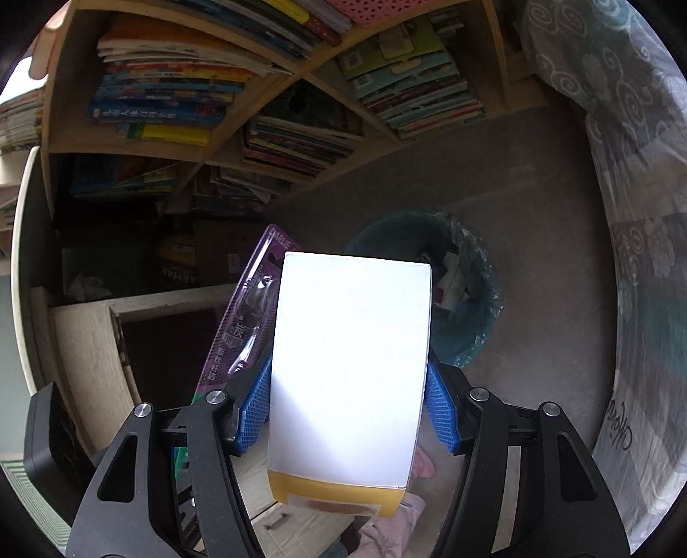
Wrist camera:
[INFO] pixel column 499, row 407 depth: 6 cm
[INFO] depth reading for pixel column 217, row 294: 55 cm
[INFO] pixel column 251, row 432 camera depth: 7 cm
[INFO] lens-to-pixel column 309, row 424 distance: 9 cm
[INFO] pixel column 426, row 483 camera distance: 63 cm
